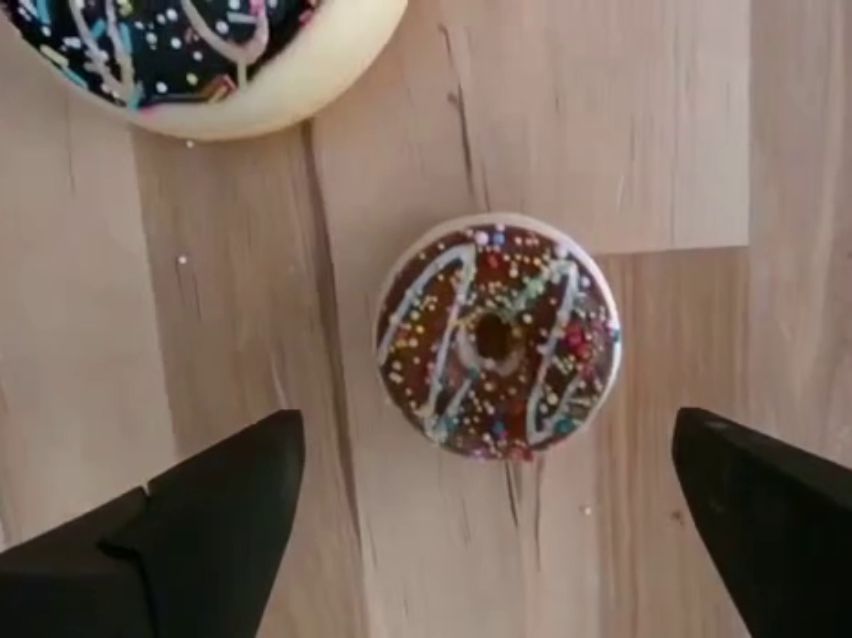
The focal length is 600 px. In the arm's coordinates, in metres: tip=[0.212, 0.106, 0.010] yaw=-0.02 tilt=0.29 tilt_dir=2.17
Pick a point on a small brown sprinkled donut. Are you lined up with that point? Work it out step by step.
Small brown sprinkled donut: pixel (498, 337)
Going straight down, the gripper lands at: (500, 433)
Offset right in the image: about 0.000 m
Offset up in the image: about 0.017 m
Image right, in the arm's axes = (cos(yaw), sin(yaw)) = (cos(-0.02), sin(-0.02)) = (1.000, -0.020)
Image up, in the arm's axes = (-sin(yaw), cos(yaw)) = (0.020, 1.000)
Move = offset right * image right + offset up * image up = 0.000 * (1.000, -0.020) + 0.017 * (0.020, 1.000) = (0.000, 0.017) m
Goal = tip + move = (0.212, 0.106) + (0.000, 0.017) = (0.212, 0.123) m
Length of the move = sqrt(0.000^2 + 0.017^2) = 0.017 m
Lined up (within 0.02 m)? 0.017 < 0.02, so yes
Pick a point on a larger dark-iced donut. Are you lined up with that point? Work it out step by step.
Larger dark-iced donut: pixel (203, 53)
Going straight down, the gripper lands at: (500, 433)
Offset right in the image: about -0.048 m
Offset up in the image: about 0.064 m
Image right, in the arm's axes = (cos(yaw), sin(yaw)) = (cos(-0.02), sin(-0.02)) = (1.000, -0.020)
Image up, in the arm's axes = (-sin(yaw), cos(yaw)) = (0.020, 1.000)
Move = offset right * image right + offset up * image up = -0.048 * (1.000, -0.020) + 0.064 * (0.020, 1.000) = (-0.047, 0.065) m
Goal = tip + move = (0.212, 0.106) + (-0.047, 0.065) = (0.165, 0.171) m
Length of the move = sqrt((-0.047)^2 + 0.065^2) = 0.080 m
Lined up (within 0.02 m)? 0.080 >= 0.02, so no
